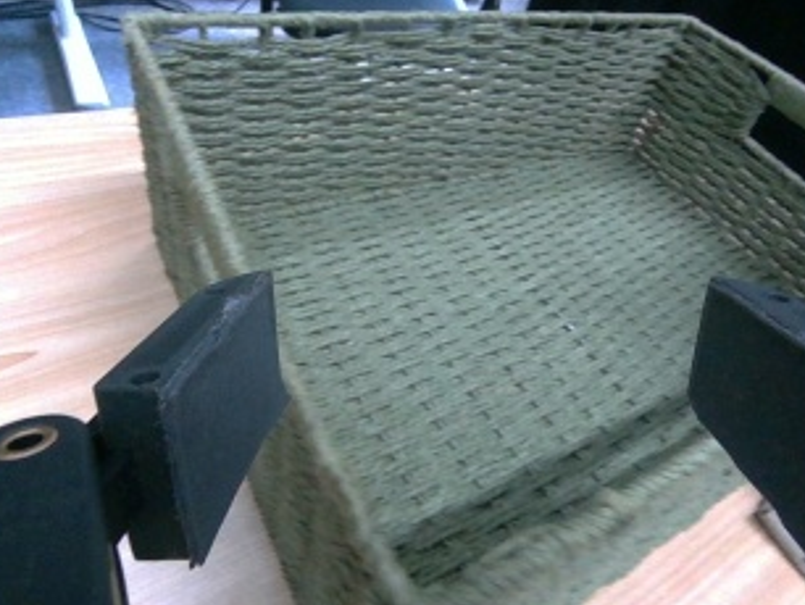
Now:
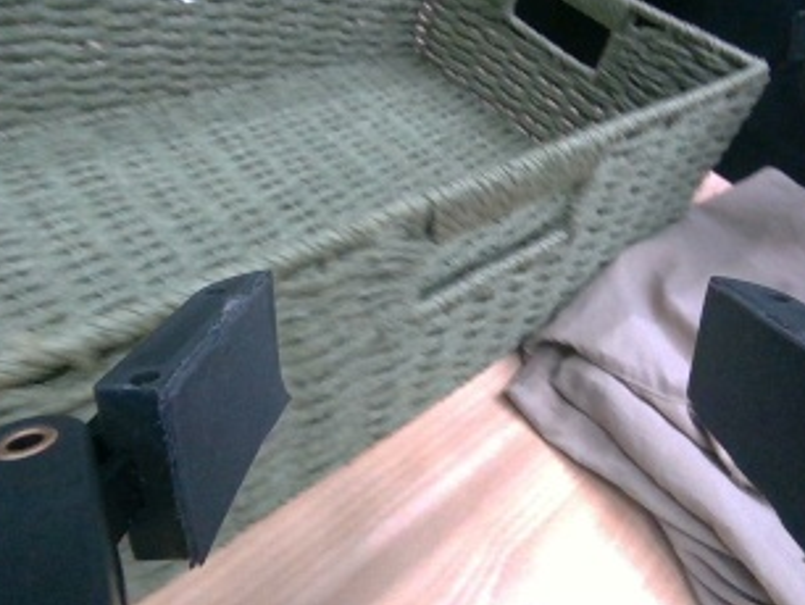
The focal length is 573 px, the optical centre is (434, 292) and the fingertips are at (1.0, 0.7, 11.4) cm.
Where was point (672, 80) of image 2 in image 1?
out of view
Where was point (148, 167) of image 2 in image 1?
[422, 249]
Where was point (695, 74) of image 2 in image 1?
out of view
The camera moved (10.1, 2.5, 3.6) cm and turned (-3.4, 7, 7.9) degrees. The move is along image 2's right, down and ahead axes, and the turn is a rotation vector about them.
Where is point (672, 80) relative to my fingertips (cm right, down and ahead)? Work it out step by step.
Match in image 1: out of view, so can't triangulate
Estimated depth ~ 31.4 cm
Right of the camera = (x - centre x) * depth / focal length = (672 - 434) * 31.4 / 573 = 13.0 cm
Down from the camera = (y - centre y) * depth / focal length = (80 - 292) * 31.4 / 573 = -11.6 cm
Offset = (right, down, depth) - fingertips = (13.0, -11.6, 31.4) - (1.0, 0.7, 11.4) = (12.0, -12.3, 20.0) cm
If I closed now, would that point be between the fingertips? no
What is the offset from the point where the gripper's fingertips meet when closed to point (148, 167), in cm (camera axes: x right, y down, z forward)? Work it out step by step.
Match in image 1: (422, 249)
Lens distortion: small
With the camera's turn undone = (422, 249) rotated by (3.4, -7, -7.9) degrees = (343, 221)
Shift in x = 343 - 148 = 195 px
Pixels from centre = 343 - 434 = -91 px
Depth = (focal length * move right - pixels from centre * move ahead) / shift = (573 * 10.1 - (-91) * 3.6) / 195 = (5787.3 - (-327.6)) / 195 = 6114.9 / 195 = 31.4 cm
Right of the camera = (x - centre x) * depth / focal length = (148 - 434) * 31.4 / 573 = -15.7 cm
Down from the camera = (y - centre y) * depth / focal length = (167 - 292) * 31.4 / 573 = -6.8 cm
Offset = (right, down, depth) - fingertips = (-15.7, -6.8, 31.4) - (1.0, 0.7, 11.4) = (-16.7, -7.5, 20.0) cm
If I closed now, would that point be between the fingertips? no
